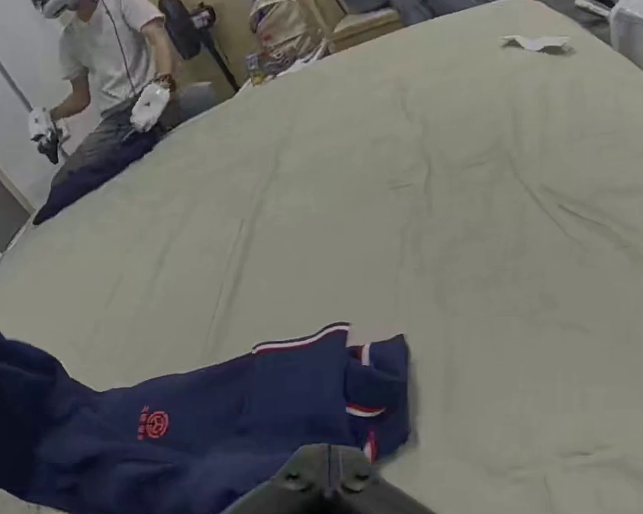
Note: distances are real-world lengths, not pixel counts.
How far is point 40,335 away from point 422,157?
0.729 meters

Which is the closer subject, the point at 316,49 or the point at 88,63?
the point at 88,63

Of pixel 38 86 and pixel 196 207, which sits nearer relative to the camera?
pixel 196 207

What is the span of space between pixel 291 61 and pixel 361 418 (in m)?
1.835

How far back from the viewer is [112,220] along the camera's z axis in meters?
0.943

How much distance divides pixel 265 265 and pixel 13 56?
215.9cm

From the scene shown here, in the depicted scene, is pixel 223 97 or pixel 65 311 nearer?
pixel 65 311

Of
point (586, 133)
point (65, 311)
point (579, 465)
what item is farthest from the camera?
point (65, 311)

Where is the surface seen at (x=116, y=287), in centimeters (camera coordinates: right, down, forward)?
(-34.2, 5.0, 67.1)

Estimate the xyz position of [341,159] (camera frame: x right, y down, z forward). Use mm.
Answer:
(29, -144, 628)

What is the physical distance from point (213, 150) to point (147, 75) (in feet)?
2.907

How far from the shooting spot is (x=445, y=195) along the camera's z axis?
464 mm

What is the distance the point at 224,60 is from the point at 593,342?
2.200m

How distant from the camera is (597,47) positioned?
57.3 cm

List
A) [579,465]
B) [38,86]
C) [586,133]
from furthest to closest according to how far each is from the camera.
[38,86] > [586,133] > [579,465]

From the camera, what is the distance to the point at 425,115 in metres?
0.618

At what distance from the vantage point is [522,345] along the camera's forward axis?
299 millimetres

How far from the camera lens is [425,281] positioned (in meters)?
0.388

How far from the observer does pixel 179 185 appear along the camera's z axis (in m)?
0.864

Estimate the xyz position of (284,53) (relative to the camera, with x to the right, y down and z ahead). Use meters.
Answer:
(-0.169, -0.940, 1.859)

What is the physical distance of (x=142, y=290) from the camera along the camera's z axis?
2.038 feet

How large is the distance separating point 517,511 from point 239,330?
32.3cm

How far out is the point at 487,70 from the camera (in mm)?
654
